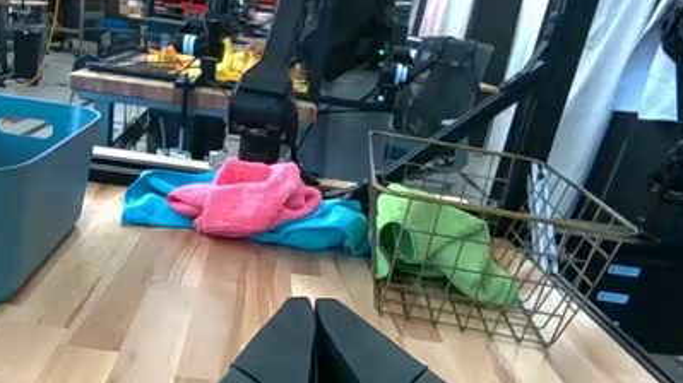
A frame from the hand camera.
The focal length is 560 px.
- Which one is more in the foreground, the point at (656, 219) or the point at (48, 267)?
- the point at (48, 267)
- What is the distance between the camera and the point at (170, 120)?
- 191.3cm
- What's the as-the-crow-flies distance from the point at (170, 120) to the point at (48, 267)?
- 150.6cm
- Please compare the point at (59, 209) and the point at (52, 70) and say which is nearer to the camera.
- the point at (59, 209)
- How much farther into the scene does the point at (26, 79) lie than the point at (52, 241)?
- 446.4cm
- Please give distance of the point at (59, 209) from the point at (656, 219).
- 83.1cm
